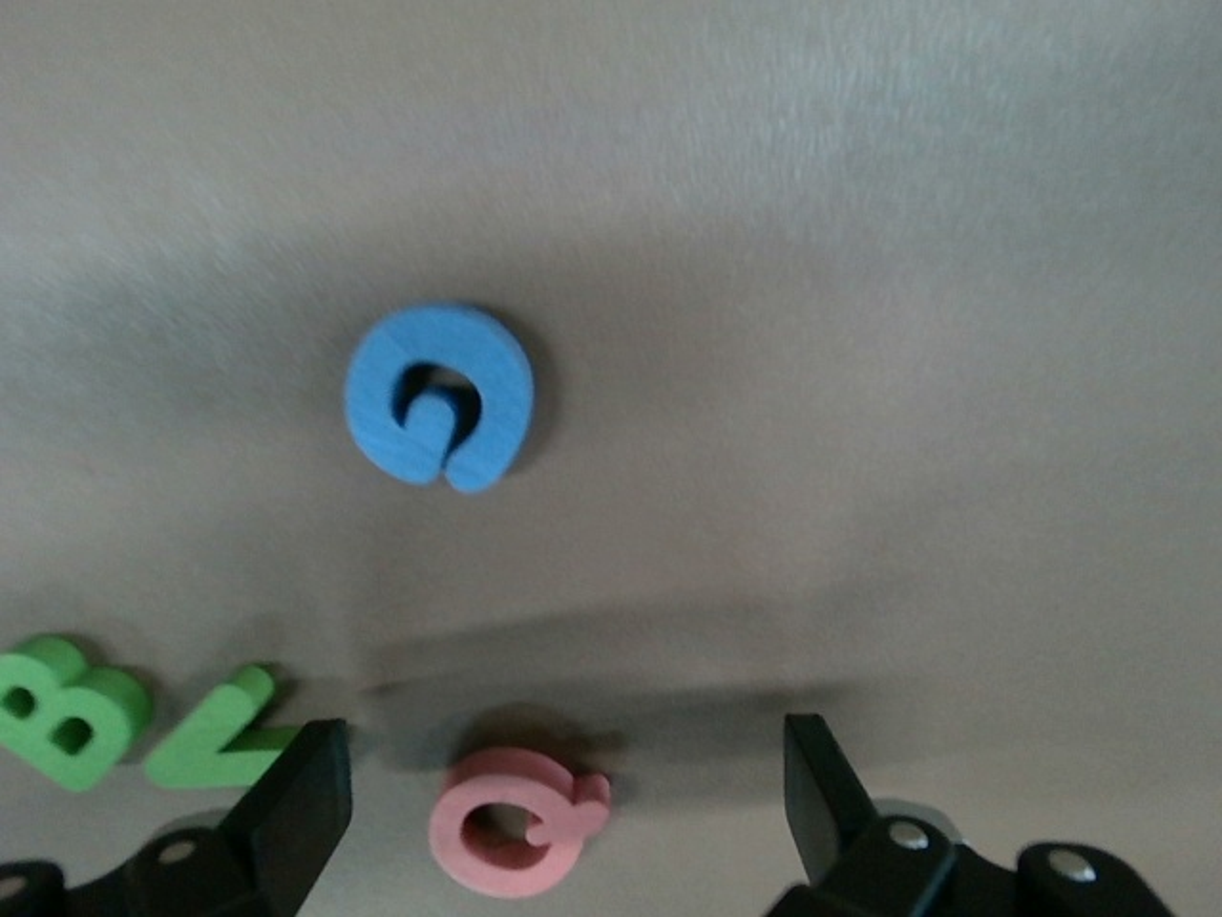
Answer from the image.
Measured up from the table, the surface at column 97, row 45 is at 0 cm.
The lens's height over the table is 13 cm.
